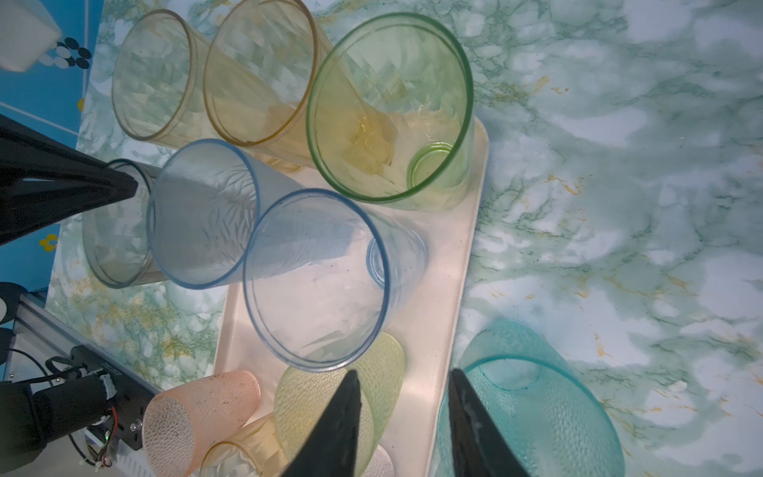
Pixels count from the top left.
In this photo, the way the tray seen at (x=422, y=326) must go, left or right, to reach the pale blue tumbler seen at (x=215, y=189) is left.
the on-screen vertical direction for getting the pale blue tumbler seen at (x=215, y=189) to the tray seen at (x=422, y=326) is down
